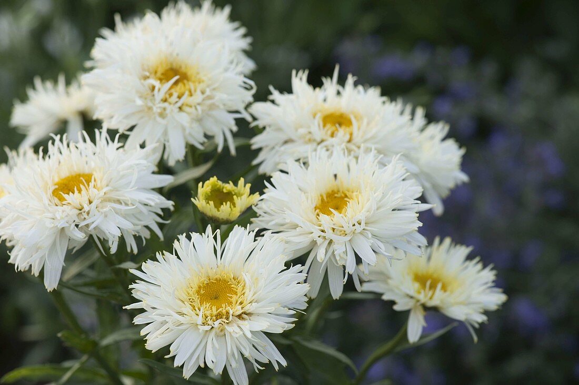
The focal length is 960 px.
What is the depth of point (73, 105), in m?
0.636
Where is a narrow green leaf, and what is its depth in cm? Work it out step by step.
Position in the image: (326, 351)
Opposite edges: (294, 337), (357, 368)
Size in the image = sqrt((357 - 294)^2 + (368 - 337)^2) = 70 px
True size: about 3.8 cm
Distance = focal length * true size / size in the image = 960 * 3.8 / 70 = 52.1 cm
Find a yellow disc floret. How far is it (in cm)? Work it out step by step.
Position in the image: (216, 297)
Opposite edges: (183, 296), (246, 297)
Size in the image = sqrt((246 - 183)^2 + (297 - 296)^2) = 63 px
True size: about 3.0 cm
Distance = focal length * true size / size in the image = 960 * 3.0 / 63 = 45.7 cm
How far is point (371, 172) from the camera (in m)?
0.490
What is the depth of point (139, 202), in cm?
48.8
